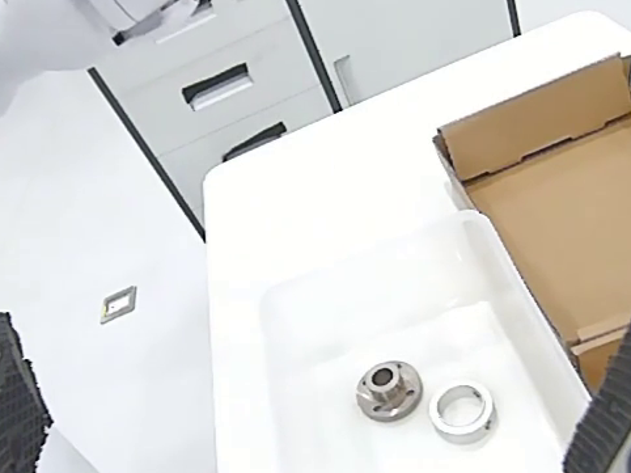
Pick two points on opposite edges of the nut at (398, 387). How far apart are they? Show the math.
Physical size ≈ 5.5 cm
Opposite edges: (357, 402), (421, 380)
Size in pixels = √((421 - 357)² + (402 - 380)²) = 68 px
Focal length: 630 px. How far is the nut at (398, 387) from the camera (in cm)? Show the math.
Depth = focal length · physical size / size in pixels = 630 · 5.5 / 68 = 51.0 cm
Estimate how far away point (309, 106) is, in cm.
118.4
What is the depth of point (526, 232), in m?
0.600
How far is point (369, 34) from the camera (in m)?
1.117
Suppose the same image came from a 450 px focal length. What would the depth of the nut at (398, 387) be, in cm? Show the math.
Depth = focal length · physical size / size in pixels = 450 · 5.5 / 68 = 36.4 cm
